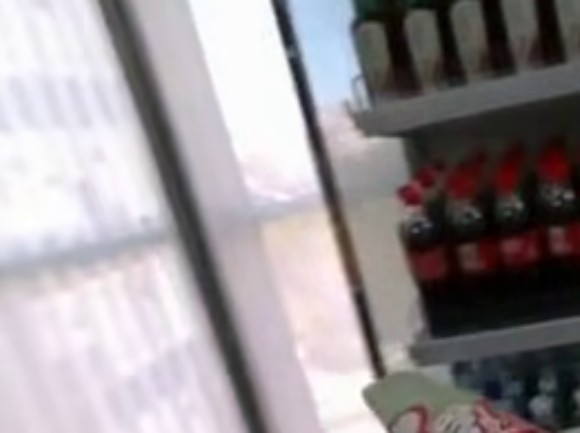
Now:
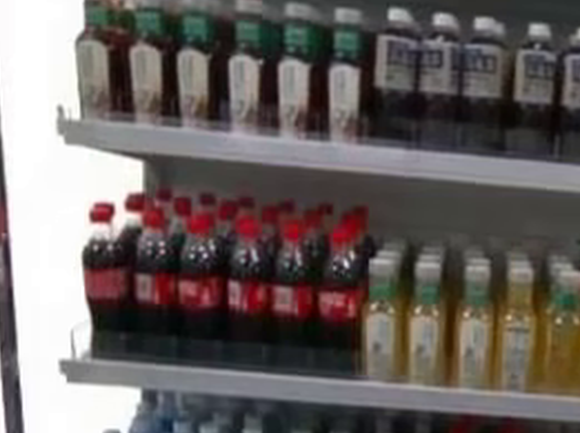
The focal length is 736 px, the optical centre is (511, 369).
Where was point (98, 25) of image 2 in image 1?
[368, 6]
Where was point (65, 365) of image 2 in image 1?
[414, 351]
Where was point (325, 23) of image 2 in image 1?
out of view
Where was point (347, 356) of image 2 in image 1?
out of view
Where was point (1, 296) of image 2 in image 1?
[358, 298]
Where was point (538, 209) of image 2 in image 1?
out of view
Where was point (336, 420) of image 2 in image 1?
out of view
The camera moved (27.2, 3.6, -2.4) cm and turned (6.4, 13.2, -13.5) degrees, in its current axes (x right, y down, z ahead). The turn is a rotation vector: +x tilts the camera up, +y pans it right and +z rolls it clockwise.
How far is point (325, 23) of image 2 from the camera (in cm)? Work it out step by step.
In image 1: out of view, so can't triangulate
Depth by eye ≈ 108.2 cm
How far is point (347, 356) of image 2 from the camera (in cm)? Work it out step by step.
In image 1: out of view, so can't triangulate
Depth by eye ≈ 116.9 cm
